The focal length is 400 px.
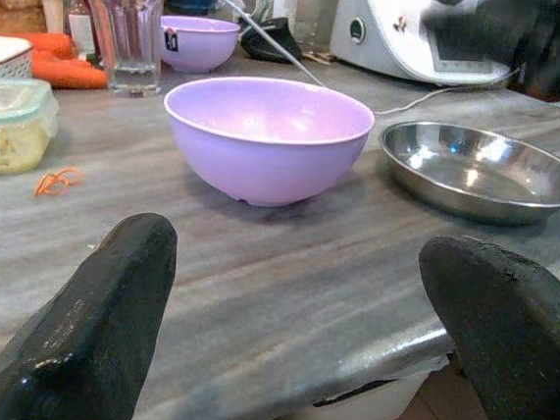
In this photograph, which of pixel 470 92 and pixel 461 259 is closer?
pixel 461 259

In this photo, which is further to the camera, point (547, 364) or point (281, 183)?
point (281, 183)

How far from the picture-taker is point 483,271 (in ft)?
0.262

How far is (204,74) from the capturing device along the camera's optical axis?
0.585m

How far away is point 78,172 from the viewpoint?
0.296 m

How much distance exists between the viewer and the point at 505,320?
2.84 inches

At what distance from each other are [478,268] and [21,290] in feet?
0.652

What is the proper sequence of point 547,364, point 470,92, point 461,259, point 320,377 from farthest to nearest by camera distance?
point 470,92
point 320,377
point 461,259
point 547,364

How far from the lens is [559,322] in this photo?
0.202 ft

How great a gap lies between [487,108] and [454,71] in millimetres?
90

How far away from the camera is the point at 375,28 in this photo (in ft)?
2.051

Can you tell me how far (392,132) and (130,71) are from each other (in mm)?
303

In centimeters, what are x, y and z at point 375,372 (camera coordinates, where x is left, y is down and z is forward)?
(-4.3, 7.3, 17.6)

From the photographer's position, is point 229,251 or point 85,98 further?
point 85,98

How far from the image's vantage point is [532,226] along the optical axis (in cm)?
28.9

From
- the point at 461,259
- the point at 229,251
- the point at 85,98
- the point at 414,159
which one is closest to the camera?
the point at 461,259

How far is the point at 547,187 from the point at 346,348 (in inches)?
9.94

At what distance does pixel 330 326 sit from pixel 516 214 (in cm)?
16.9

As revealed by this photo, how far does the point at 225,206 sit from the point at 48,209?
0.112 metres

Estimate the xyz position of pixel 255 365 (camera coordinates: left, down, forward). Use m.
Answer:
(0.010, 0.066, 0.167)

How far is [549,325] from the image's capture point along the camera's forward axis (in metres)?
0.062

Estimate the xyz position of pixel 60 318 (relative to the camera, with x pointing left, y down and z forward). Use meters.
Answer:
(0.033, 0.016, 0.059)

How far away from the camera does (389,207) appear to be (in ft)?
0.960
